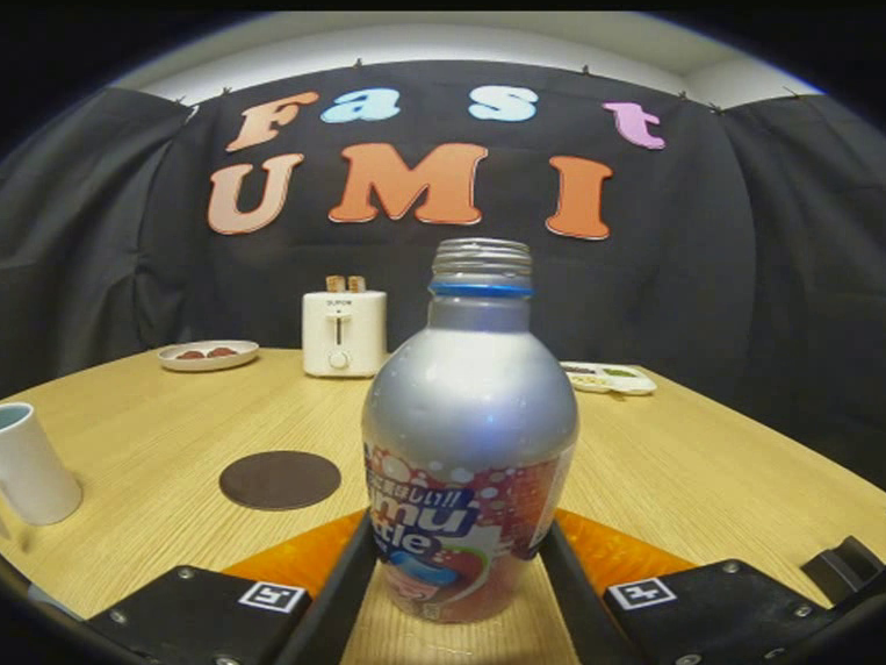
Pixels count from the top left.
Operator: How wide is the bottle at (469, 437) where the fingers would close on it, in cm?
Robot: 6.4 centimeters
